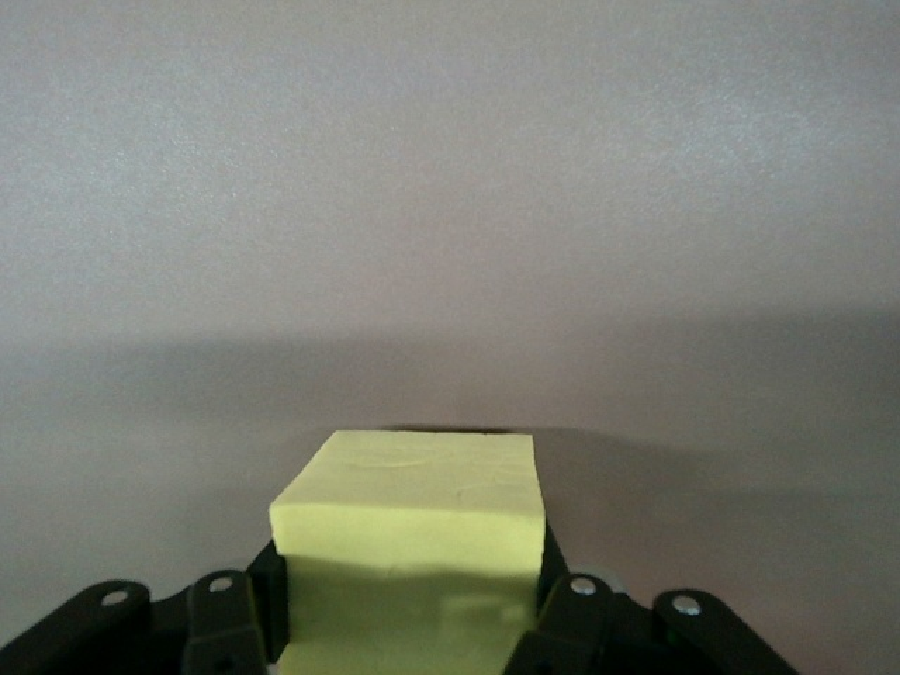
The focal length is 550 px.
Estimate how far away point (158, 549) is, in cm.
21.8
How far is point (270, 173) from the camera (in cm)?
18.6
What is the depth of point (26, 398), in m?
0.212
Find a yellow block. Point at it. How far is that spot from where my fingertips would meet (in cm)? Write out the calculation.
Where the fingertips would meet: at (420, 549), depth: about 16.4 cm
Yellow block: at (408, 533), depth: about 11.7 cm
Forward = object depth - fingertip depth = 11.7 - 16.4 = -4.7 cm
Right of the fingertips: about 0.0 cm
Down from the fingertips: about -2.1 cm
Straight-line distance = sqrt(forward^2 + right^2 + down^2) = sqrt((-4.7)^2 + 0.0^2 + (-2.1)^2) = 5.1 cm
